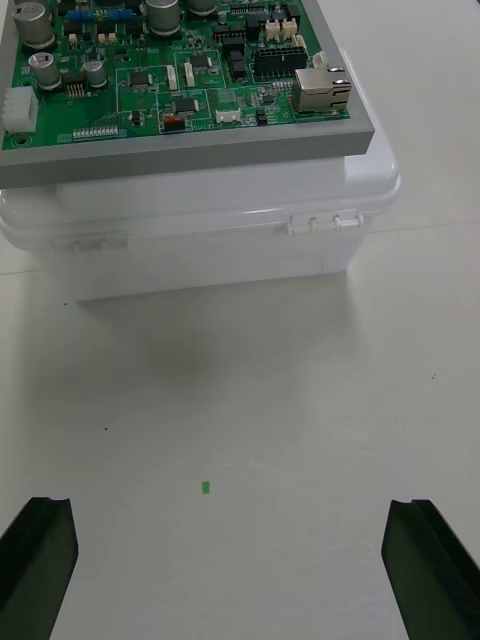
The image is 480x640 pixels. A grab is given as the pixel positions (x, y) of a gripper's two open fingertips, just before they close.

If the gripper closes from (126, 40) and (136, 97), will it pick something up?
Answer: No

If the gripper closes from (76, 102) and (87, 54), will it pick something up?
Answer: Yes

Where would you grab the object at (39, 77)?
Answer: [[71, 98], [74, 59]]

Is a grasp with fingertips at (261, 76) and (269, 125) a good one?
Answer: No

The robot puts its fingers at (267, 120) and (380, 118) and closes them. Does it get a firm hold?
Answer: No

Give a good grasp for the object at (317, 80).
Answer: [[263, 99], [372, 95]]

